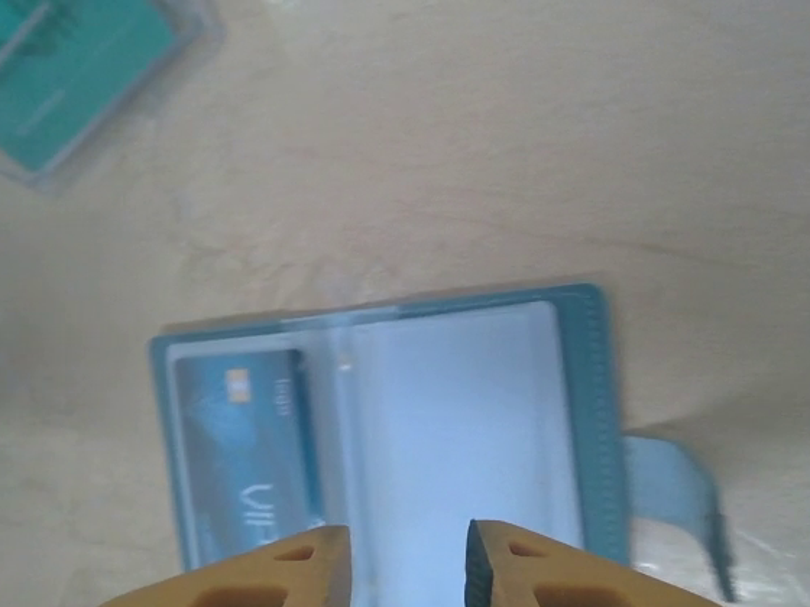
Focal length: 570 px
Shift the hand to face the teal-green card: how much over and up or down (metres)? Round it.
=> left 0.13 metres, up 0.07 metres
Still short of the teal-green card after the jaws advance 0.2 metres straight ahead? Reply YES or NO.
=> NO
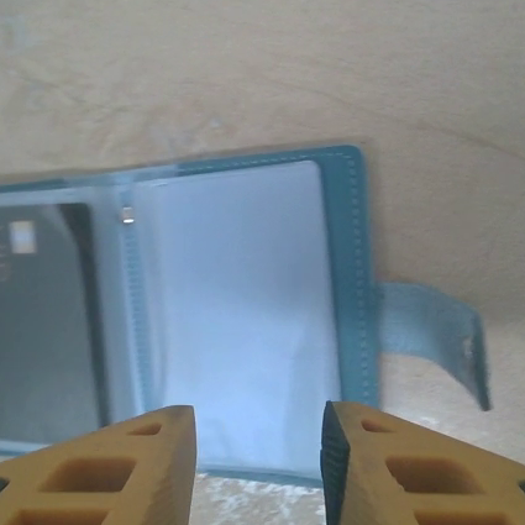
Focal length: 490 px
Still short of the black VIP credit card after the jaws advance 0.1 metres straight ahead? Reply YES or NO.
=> NO
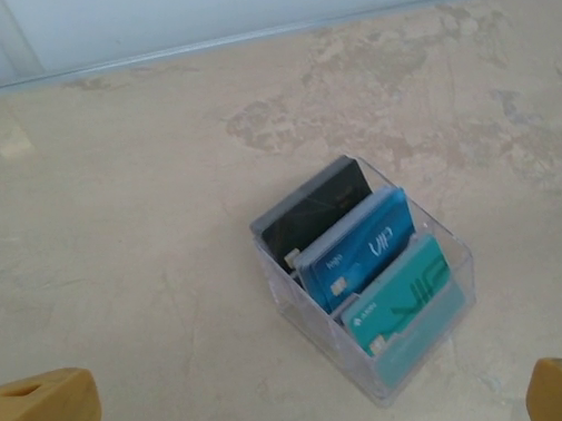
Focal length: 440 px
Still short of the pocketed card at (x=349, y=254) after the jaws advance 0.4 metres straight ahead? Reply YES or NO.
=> NO
